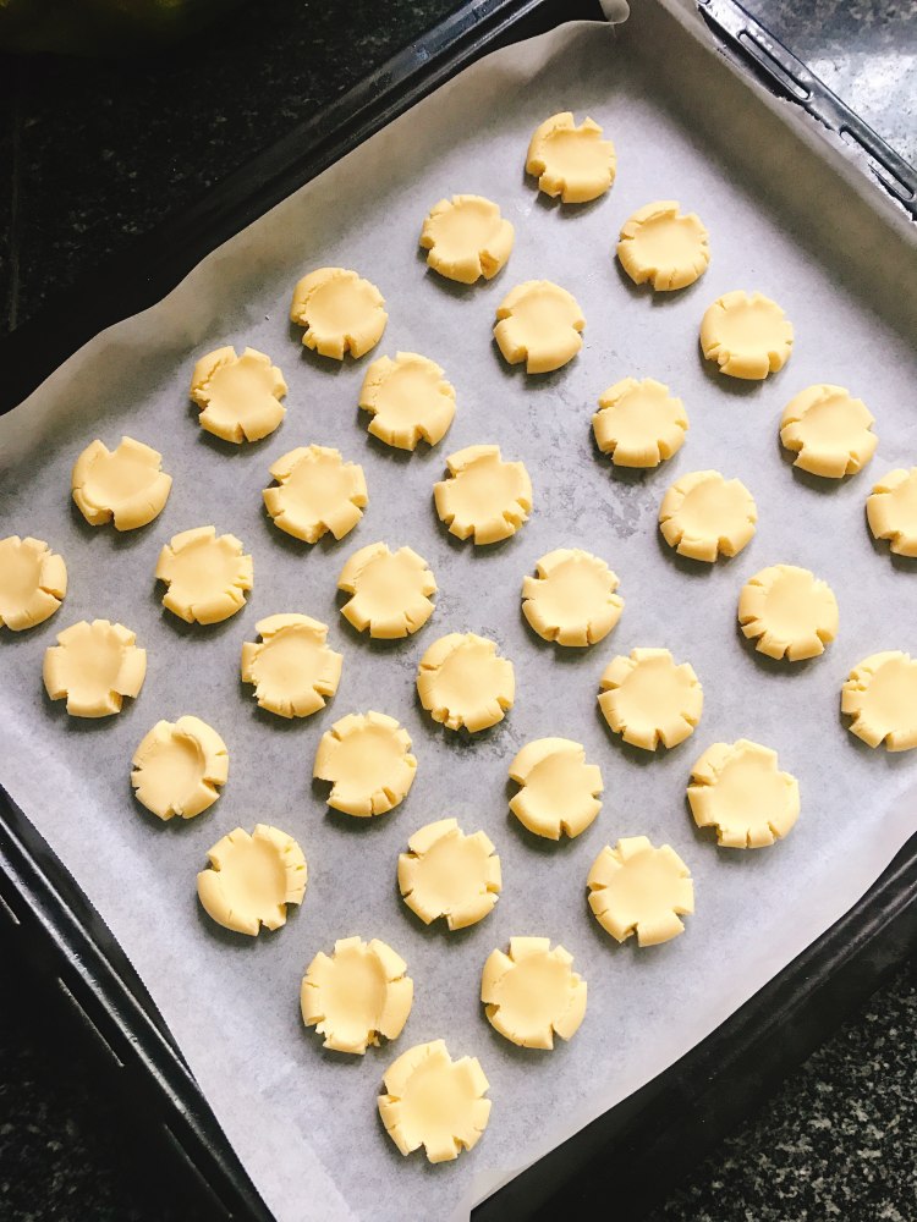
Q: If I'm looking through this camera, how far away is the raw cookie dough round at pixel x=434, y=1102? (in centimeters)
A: It's roughly 59.9 cm from the lens.
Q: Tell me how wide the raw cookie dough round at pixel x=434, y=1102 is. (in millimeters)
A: It measures about 41 mm.
